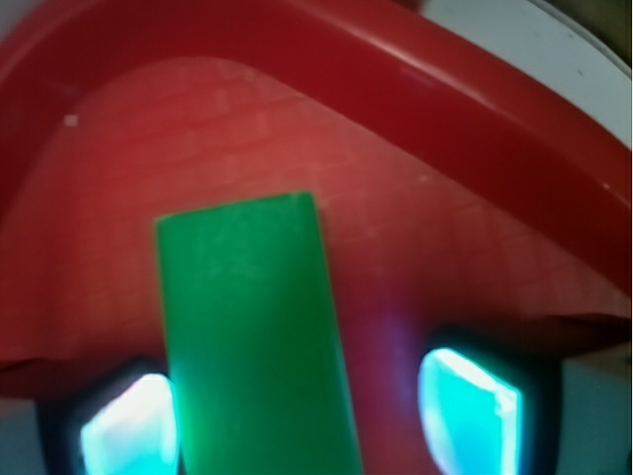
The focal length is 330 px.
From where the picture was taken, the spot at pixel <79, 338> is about 10.5 cm away.
